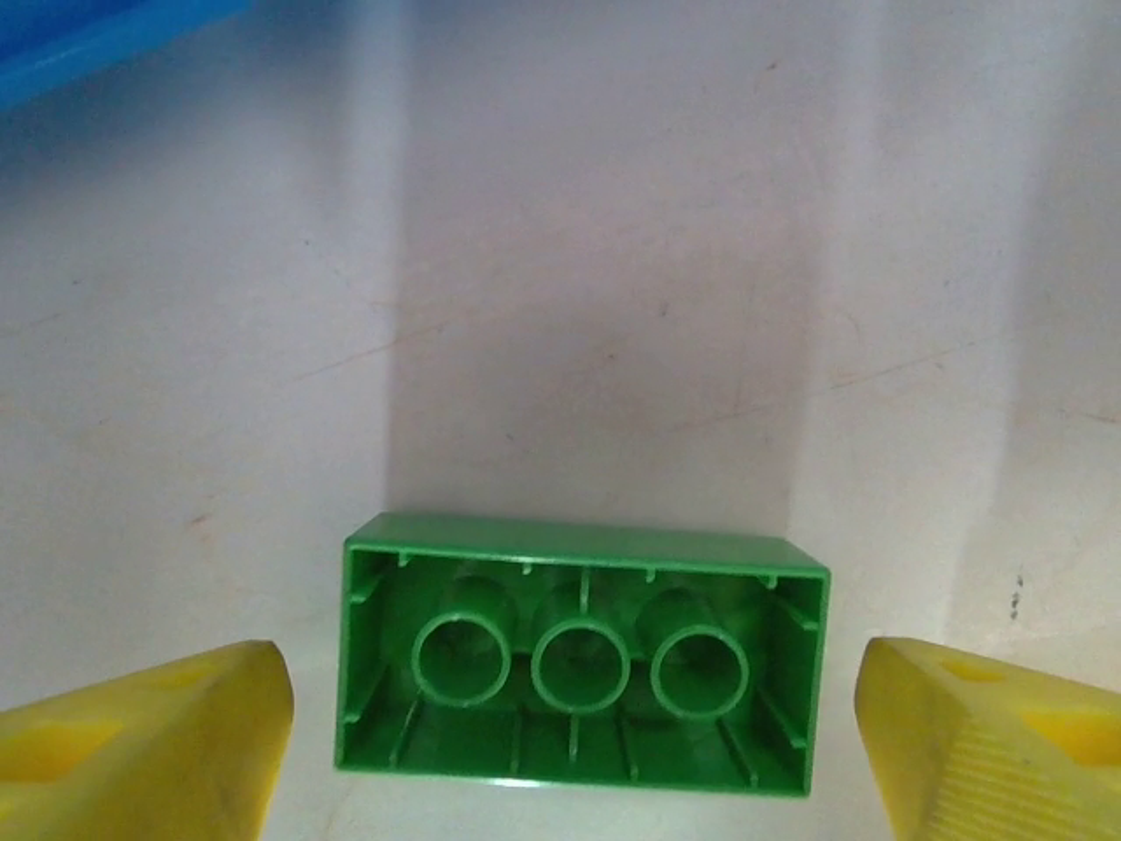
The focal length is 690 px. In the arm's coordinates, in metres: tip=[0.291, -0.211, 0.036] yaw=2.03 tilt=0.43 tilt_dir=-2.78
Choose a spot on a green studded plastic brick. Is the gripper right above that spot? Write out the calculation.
Green studded plastic brick: at (578, 657)
Where the gripper would land: (572, 672)
Error right in the image ≈ 0.001 m
Error up in the image ≈ 0.000 m
Image right, in the arm's axes = (cos(yaw), sin(yaw)) = (cos(2.03), sin(2.03)) = (-0.443, 0.896)
Image up, in the arm's axes = (-sin(yaw), cos(yaw)) = (-0.896, -0.443)
Move = error right × image right + error up × image up = 0.001 × (-0.443, 0.896) + 0.000 × (-0.896, -0.443) = (0.000, 0.001) m
New position = tip + move = (0.291, -0.211) + (0.000, 0.001) = (0.291, -0.210) m
Length of the move = √(0.000² + 0.001²) = 0.001 m
Lined up (within 0.02 m)? 0.001 < 0.02, so yes
